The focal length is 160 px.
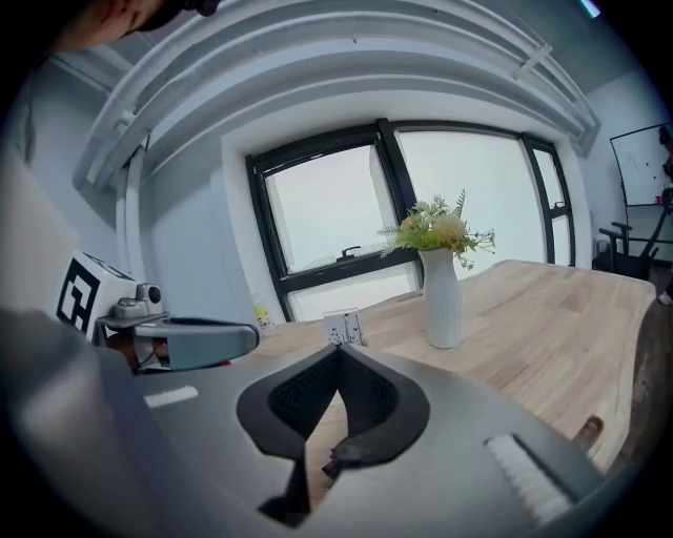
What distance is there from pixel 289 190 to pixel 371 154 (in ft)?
1.897

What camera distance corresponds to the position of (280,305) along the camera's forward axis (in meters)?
0.933

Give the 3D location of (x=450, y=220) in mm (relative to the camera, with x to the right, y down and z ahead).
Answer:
(207, -85, 251)

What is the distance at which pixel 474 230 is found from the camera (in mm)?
877

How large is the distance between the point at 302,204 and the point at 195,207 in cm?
61.6

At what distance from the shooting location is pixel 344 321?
37.0 cm

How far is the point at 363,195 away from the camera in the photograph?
36.85 inches

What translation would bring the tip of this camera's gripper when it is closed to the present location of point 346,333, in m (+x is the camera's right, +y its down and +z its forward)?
(0.027, 0.111, 0.260)

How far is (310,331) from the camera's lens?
0.584 meters

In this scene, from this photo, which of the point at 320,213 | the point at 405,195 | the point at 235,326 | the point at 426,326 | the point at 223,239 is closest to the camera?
the point at 235,326

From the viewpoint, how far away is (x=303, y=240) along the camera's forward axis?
0.987 m

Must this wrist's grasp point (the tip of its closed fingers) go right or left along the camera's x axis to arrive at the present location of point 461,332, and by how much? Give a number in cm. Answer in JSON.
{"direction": "right", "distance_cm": 28.9}

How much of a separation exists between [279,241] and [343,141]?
0.740 meters

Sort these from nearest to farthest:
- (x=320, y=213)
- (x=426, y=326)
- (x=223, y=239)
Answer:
(x=426, y=326) → (x=223, y=239) → (x=320, y=213)

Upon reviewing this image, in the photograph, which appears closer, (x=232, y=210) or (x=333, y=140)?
(x=232, y=210)

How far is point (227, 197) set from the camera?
617mm

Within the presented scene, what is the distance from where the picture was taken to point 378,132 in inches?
31.48

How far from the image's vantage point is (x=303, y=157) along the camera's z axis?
0.852m

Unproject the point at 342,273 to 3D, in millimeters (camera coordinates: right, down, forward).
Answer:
(24, 45, 937)

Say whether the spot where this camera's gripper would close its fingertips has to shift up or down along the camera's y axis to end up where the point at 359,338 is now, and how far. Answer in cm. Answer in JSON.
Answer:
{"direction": "down", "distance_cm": 12.1}

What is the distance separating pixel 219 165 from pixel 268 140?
345 mm

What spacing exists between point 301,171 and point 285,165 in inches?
4.23

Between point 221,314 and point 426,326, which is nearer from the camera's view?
point 426,326

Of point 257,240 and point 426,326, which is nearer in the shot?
point 426,326

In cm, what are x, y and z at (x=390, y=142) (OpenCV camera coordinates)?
(31.4, -74.4, 78.3)

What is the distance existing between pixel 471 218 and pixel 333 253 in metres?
0.980

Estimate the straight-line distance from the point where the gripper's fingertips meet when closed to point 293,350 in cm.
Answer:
45.6
